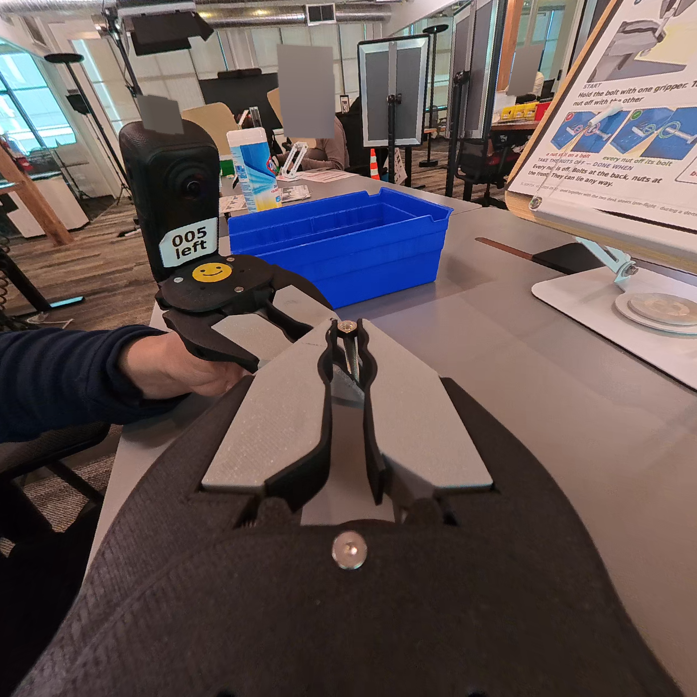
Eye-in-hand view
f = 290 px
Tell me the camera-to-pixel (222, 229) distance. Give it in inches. 33.4 in
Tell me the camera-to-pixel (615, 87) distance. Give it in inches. 10.5 in
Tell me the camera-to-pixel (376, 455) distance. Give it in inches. 2.8 in
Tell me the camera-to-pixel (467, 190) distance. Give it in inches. 120.1 in
